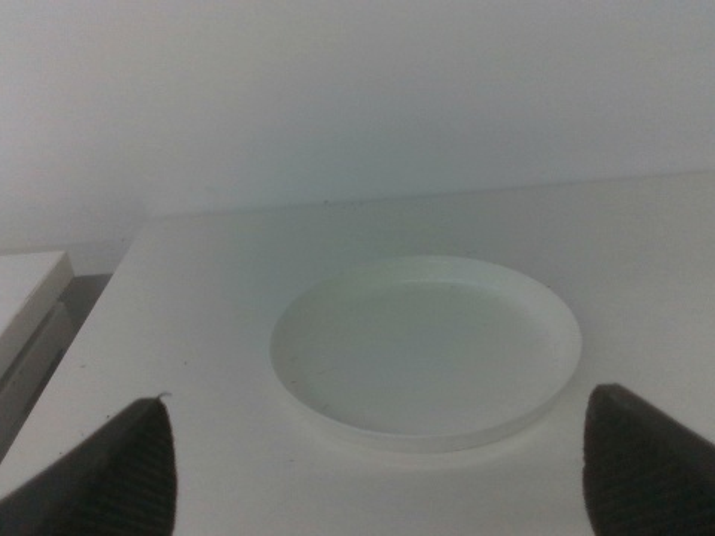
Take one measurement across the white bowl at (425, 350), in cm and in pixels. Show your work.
Actual span ≈ 18.1 cm
Opposite edges: (280, 318), (572, 375)
Span in pixels = sqrt((572 - 280)^2 + (375 - 318)^2) = 298 px
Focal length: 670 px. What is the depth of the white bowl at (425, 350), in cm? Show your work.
Depth = focal length * actual span / span in pixels = 670 * 18.1 / 298 = 40.7 cm
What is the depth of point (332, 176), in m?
0.62
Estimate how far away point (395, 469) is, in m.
0.33
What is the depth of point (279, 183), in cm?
62.5
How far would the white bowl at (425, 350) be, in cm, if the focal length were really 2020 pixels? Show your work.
Depth = focal length * actual span / span in pixels = 2020 * 18.1 / 298 = 122.7 cm
